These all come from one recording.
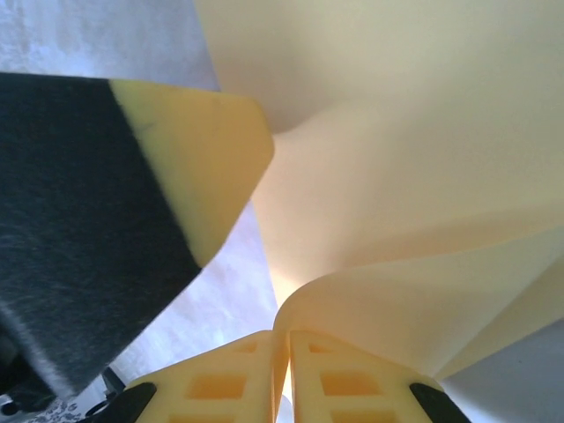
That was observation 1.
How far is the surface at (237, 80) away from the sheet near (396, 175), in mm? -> Looks like 56 mm.
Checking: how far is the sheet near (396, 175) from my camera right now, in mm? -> Somewhere near 77 mm.
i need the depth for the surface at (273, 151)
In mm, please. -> The depth is 97 mm.
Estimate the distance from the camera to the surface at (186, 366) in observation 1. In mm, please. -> Roughly 70 mm.
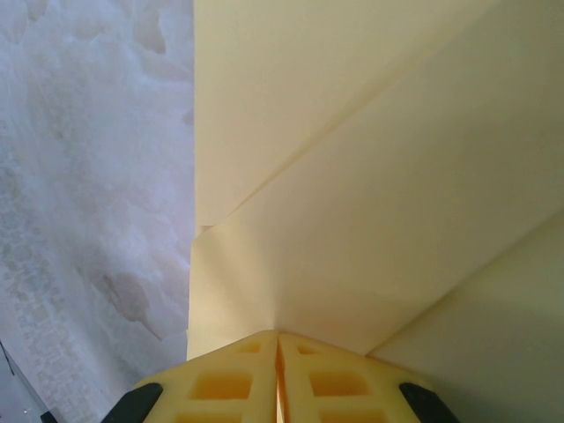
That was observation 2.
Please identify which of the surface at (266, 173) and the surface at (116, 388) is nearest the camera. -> The surface at (266, 173), by the look of it.
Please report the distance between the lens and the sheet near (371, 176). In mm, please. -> That's 62 mm.
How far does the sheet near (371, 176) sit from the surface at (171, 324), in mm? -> About 103 mm apart.
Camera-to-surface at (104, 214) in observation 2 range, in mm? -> That's 141 mm.
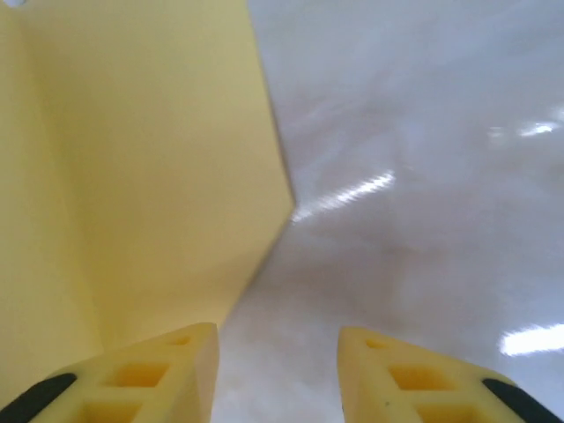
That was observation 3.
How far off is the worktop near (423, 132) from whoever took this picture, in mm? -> 88 mm or so.
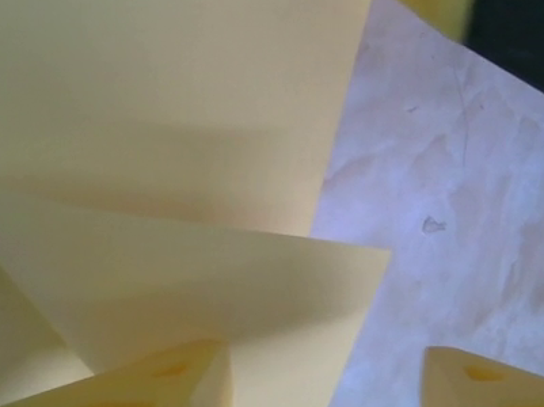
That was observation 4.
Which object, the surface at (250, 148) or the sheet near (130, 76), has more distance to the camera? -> That would be the surface at (250, 148).
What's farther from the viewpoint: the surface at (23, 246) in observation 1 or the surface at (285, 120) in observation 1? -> the surface at (285, 120) in observation 1
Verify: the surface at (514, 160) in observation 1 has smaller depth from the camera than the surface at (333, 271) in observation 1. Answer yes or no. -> yes
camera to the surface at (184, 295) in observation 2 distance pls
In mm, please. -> It's roughly 118 mm from the lens.
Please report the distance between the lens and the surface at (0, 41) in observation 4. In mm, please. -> Depth: 85 mm.
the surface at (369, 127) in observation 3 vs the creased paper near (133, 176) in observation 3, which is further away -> The creased paper near (133, 176) in observation 3, I'd say.
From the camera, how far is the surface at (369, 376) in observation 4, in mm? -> Maybe 171 mm.
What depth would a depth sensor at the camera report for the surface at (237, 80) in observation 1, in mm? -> Depth: 102 mm.
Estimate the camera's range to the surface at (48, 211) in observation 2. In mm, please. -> It's 188 mm away.
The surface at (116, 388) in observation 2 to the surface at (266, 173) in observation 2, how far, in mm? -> Somewhere around 195 mm.
